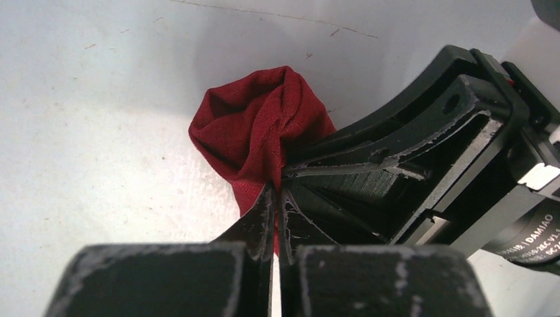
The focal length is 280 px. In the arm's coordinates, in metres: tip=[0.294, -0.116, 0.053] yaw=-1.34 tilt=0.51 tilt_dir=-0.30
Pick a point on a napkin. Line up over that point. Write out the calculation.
Napkin: at (263, 126)
Going straight down, the gripper lands at: (261, 159)
Offset right in the picture ≈ -0.006 m
Offset up in the picture ≈ 0.037 m
Picture right, in the arm's axes = (cos(yaw), sin(yaw)) = (cos(-1.34), sin(-1.34)) = (0.229, -0.973)
Picture up, in the arm's axes = (-sin(yaw), cos(yaw)) = (0.973, 0.229)
Move = offset right × picture right + offset up × picture up = -0.006 × (0.229, -0.973) + 0.037 × (0.973, 0.229) = (0.035, 0.014) m
Target = tip + move = (0.294, -0.116) + (0.035, 0.014) = (0.329, -0.102) m
Length of the move = √(0.035² + 0.014²) = 0.038 m
Already lined up (within 0.02 m)? 0.038 ≥ 0.02, so no
